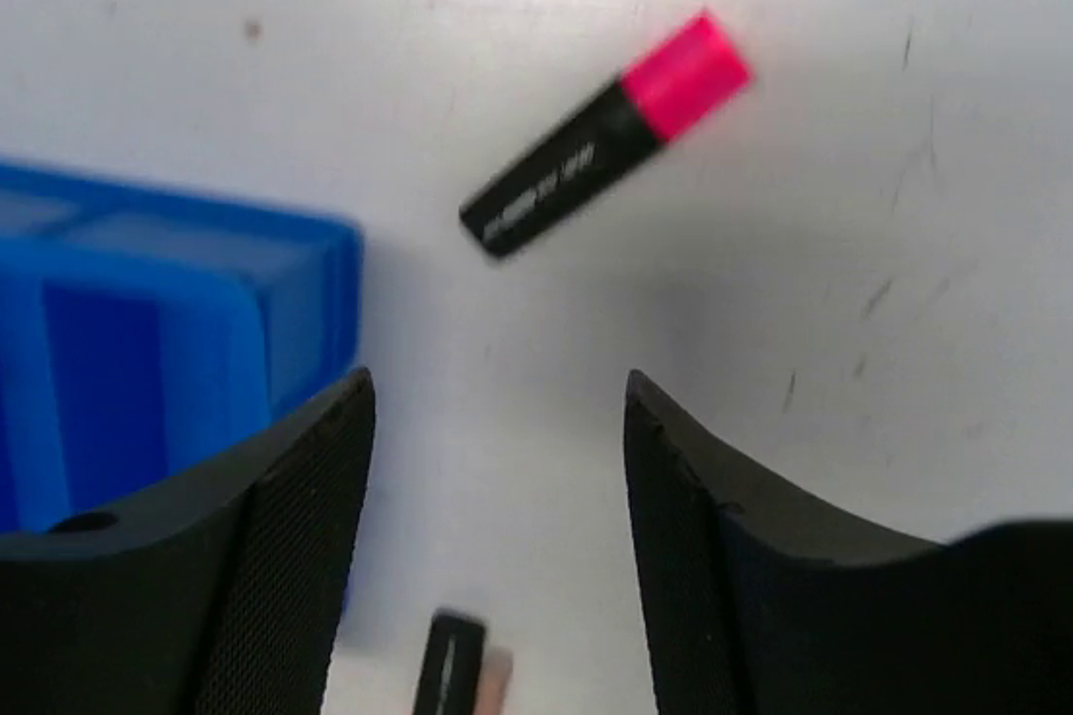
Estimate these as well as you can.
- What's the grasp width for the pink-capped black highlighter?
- 0.025 metres
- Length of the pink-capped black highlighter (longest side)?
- 0.102 metres
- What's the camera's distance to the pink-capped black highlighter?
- 0.231 metres
